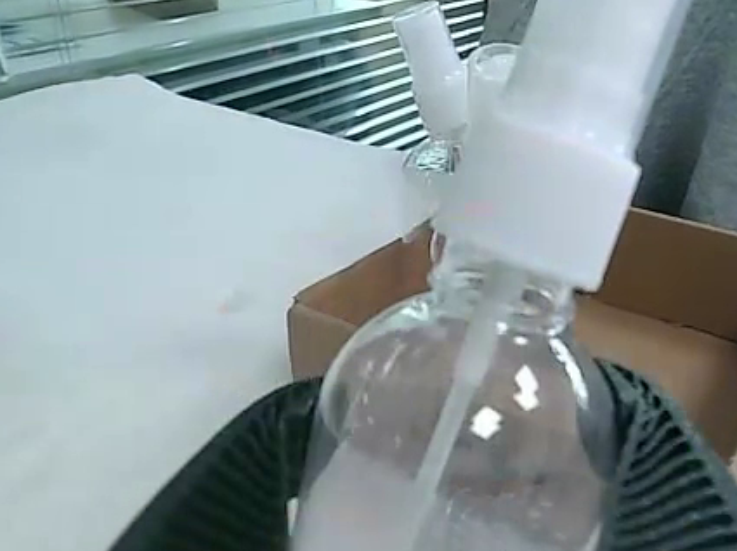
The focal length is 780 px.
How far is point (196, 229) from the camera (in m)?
0.439
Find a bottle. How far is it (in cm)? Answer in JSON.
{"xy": [462, 456], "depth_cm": 9.7}
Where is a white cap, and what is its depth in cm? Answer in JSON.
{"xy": [540, 196], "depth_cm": 9.3}
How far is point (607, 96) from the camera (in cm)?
9.3
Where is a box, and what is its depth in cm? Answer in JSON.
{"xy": [701, 309], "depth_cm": 35.1}
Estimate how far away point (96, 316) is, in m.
0.357
